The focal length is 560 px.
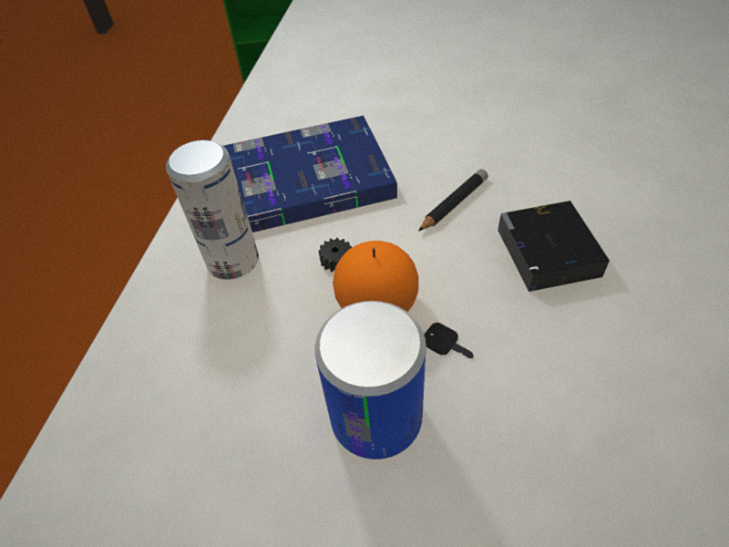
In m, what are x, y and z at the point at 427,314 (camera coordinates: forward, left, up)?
(0.516, -0.058, -0.037)

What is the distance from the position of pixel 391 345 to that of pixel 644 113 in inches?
20.65

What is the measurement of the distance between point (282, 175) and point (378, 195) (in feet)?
0.358

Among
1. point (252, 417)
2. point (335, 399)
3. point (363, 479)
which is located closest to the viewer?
point (335, 399)

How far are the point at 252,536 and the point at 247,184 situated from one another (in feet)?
1.181

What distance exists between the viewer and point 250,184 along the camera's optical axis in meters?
0.613

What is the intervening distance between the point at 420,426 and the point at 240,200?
0.251 metres

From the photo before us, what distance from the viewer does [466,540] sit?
1.278ft

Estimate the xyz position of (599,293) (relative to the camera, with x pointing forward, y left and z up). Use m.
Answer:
(0.520, -0.218, -0.018)

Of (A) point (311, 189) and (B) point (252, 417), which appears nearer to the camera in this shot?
(B) point (252, 417)

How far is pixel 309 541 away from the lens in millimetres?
395

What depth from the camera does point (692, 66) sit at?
75.4 cm

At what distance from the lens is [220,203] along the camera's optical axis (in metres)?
0.481

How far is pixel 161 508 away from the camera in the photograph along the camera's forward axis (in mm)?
416

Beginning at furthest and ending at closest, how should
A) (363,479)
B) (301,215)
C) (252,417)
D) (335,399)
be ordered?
(301,215)
(252,417)
(363,479)
(335,399)

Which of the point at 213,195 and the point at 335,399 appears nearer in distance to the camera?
the point at 335,399

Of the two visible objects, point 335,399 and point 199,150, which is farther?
point 199,150

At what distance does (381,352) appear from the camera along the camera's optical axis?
0.363 meters

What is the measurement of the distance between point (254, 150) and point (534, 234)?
330 mm

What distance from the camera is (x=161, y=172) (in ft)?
6.834

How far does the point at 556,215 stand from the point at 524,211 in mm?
31

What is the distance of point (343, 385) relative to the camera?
1.153 ft

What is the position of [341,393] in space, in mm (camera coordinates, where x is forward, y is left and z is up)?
(357, 15, -76)
